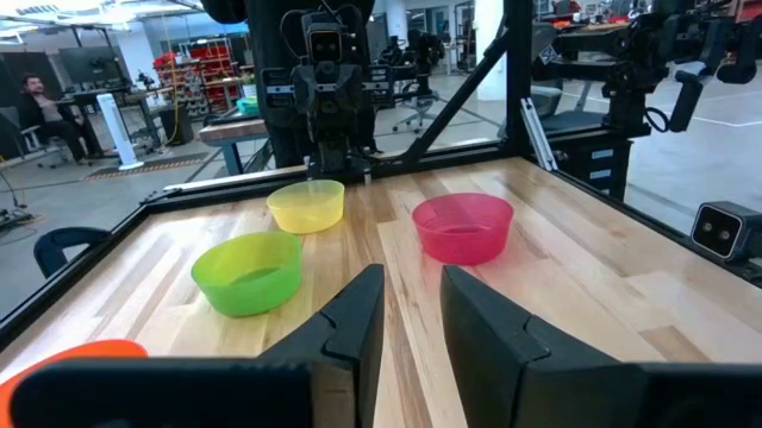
From this photo, how wide is the green bowl @ 253,285?
Options: 19.9 centimeters | 5.2 centimeters | 10.2 centimeters | 2.7 centimeters

10.2 centimeters

I'd like the distance from the camera to the red bowl @ 461,220.
Options: 28.9 centimeters | 92.8 centimeters | 51.8 centimeters

51.8 centimeters

How far into the scene is the green bowl @ 253,285, counting from the camera?
Options: 93.3 centimeters | 59.4 centimeters | 37.8 centimeters

37.8 centimeters

